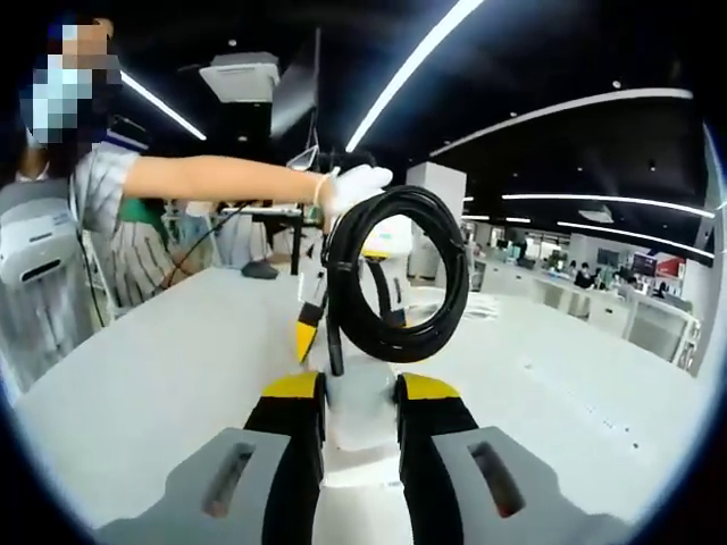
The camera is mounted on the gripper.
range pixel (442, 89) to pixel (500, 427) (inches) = 129.2
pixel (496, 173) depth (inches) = 160.1
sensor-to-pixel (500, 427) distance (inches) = 6.5
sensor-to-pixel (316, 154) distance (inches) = 30.1
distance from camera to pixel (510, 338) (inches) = 15.2
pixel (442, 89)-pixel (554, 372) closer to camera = pixel (554, 372)
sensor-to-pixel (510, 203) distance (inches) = 183.6
